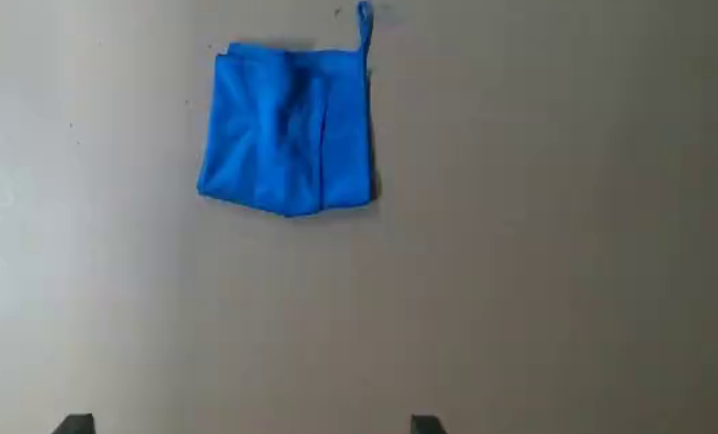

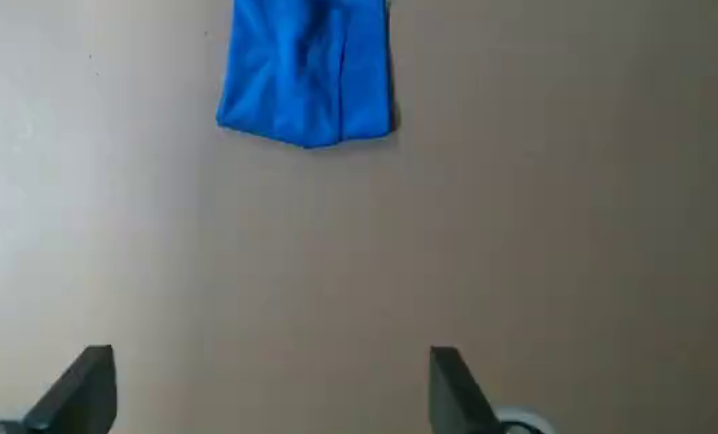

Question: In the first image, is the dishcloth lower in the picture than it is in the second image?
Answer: yes

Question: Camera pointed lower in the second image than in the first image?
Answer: yes

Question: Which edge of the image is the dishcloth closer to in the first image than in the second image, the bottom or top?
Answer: bottom

